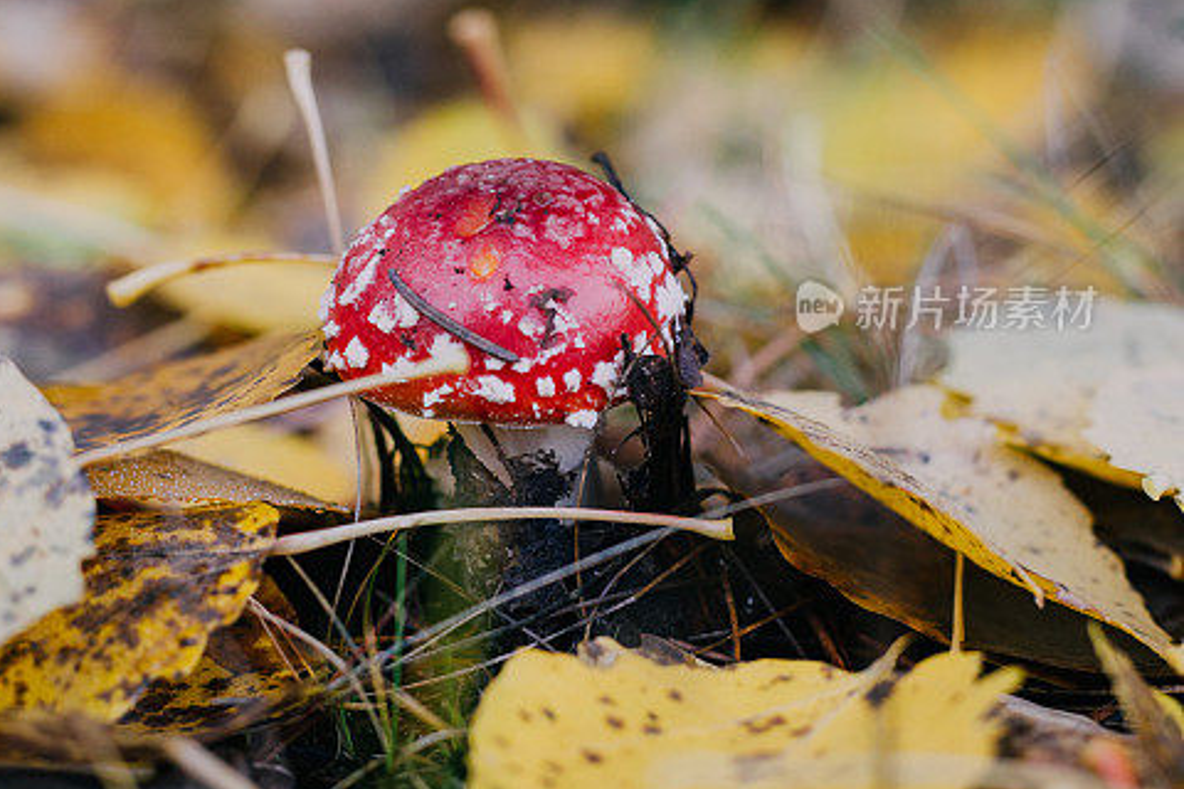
the thin twig at (497, 516) depth estimate: 32.1 cm
the brown dried leaf at (970, 499) length: 7.8 cm
the thin twig at (497, 516) maximum length: 6.3 cm
the thin twig at (497, 516) width across: 0.2 cm
